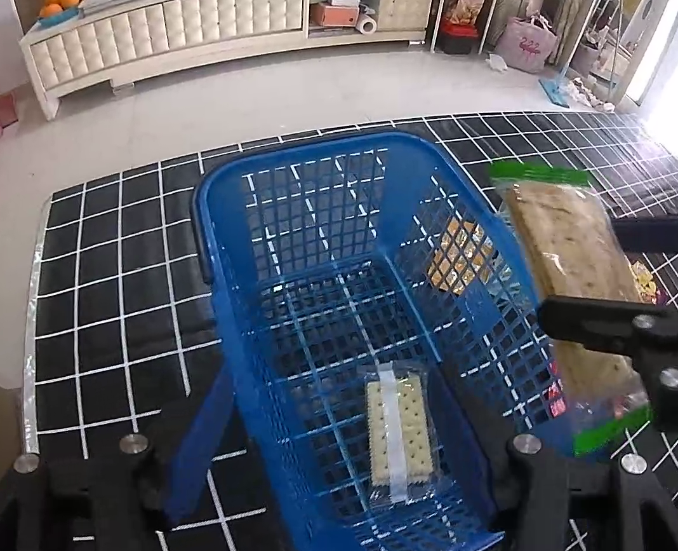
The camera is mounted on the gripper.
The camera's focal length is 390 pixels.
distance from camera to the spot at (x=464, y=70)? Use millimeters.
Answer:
1493mm, roughly.
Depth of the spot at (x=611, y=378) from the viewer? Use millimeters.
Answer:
Estimated at 125mm.
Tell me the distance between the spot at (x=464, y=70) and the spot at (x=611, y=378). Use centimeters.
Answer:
About 171.9cm apart.
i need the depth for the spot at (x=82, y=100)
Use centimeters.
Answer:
I'd estimate 120.2cm.
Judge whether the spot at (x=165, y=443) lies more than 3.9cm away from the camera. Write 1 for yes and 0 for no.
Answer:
1
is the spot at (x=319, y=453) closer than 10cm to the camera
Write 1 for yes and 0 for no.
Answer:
0
